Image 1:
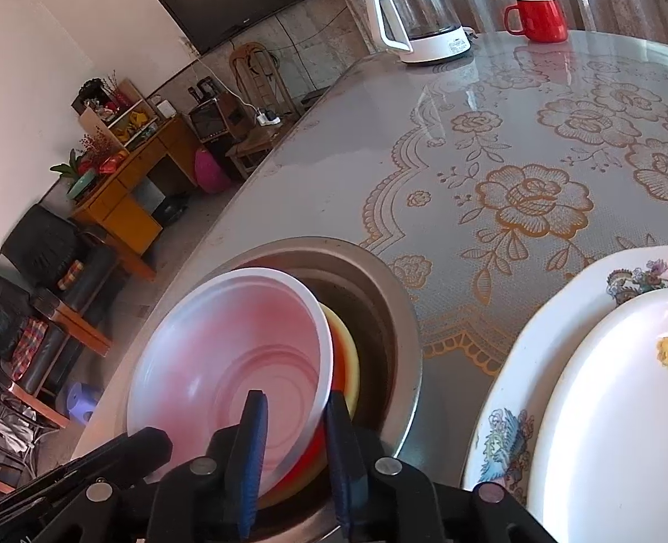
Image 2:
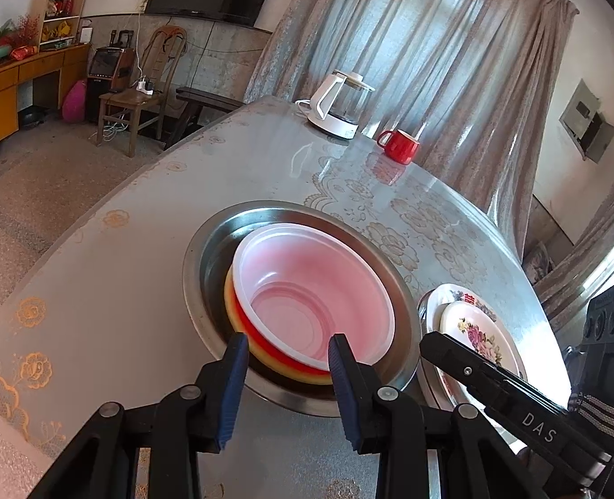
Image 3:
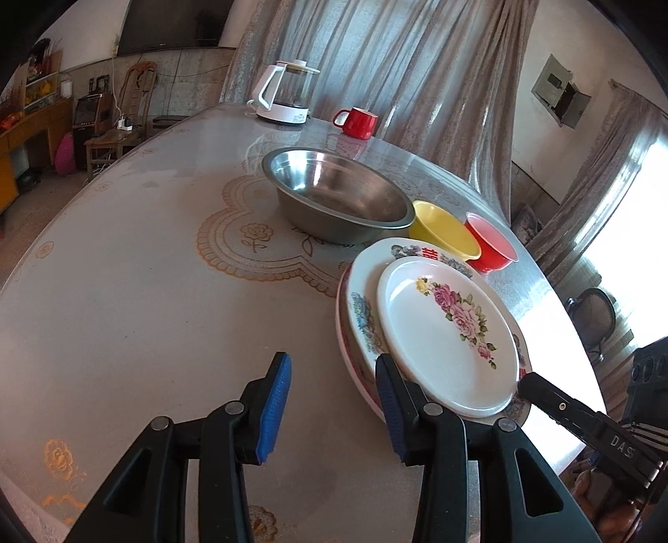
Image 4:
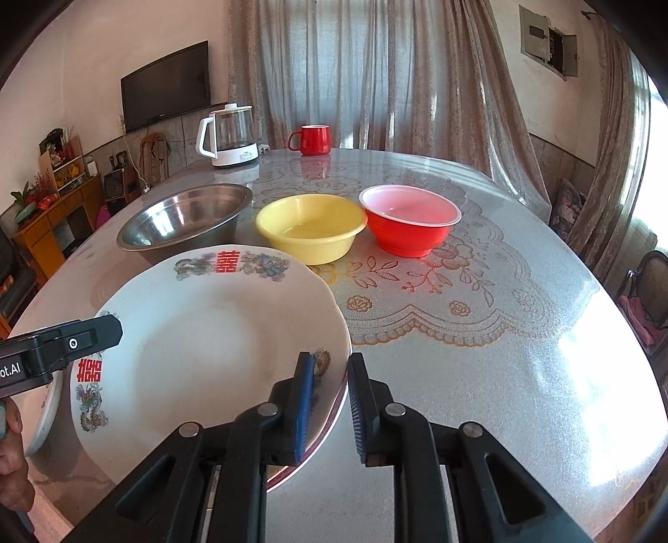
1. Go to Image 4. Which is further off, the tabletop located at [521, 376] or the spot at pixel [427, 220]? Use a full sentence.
Ranking the tabletop located at [521, 376] and the spot at pixel [427, 220] by depth, the farther comes out as the spot at pixel [427, 220].
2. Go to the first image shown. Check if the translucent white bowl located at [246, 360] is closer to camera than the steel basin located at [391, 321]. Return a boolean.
false
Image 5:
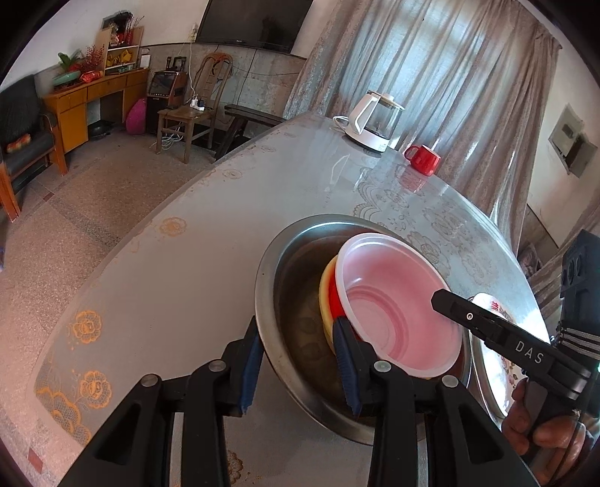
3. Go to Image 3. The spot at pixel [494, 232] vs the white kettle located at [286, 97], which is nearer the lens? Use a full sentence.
In the depth comparison of the spot at pixel [494, 232] and the white kettle located at [286, 97], the closer one is the spot at pixel [494, 232].
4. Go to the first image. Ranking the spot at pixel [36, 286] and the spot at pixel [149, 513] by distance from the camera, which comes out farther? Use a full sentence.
Of the spot at pixel [36, 286] and the spot at pixel [149, 513], the camera is farther from the spot at pixel [36, 286].
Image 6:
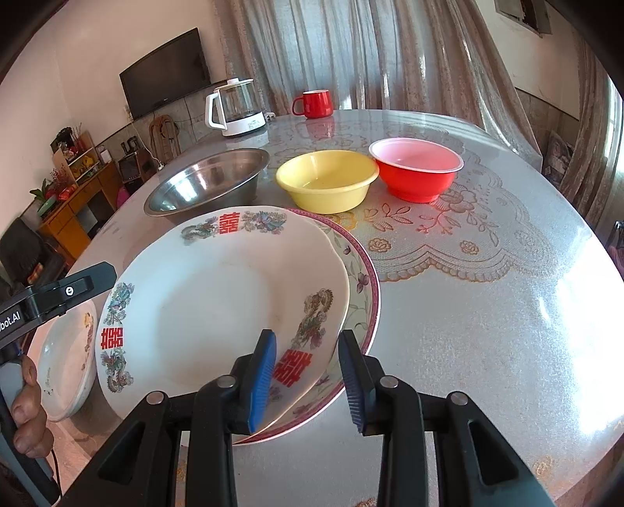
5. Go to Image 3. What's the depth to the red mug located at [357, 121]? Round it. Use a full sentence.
The red mug located at [357, 121] sits 61 centimeters from the camera.
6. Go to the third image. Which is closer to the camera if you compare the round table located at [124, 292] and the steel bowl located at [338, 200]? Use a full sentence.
Comparing the round table located at [124, 292] and the steel bowl located at [338, 200], the smaller distance from the camera belongs to the round table.
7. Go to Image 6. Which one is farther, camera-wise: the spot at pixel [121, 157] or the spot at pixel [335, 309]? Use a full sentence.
Looking at the spot at pixel [121, 157] and the spot at pixel [335, 309], the one further back is the spot at pixel [121, 157].
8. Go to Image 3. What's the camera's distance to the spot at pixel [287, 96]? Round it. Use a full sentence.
In camera coordinates, the spot at pixel [287, 96] has a depth of 48 centimeters.
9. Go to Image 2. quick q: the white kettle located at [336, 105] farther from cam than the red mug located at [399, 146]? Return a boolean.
false
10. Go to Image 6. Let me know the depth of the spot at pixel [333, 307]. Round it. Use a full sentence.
The spot at pixel [333, 307] appears at a camera distance of 13 centimeters.
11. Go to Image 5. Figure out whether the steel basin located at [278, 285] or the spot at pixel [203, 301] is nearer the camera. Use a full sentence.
Of the spot at pixel [203, 301] and the steel basin located at [278, 285], the shallower in depth is the steel basin located at [278, 285].
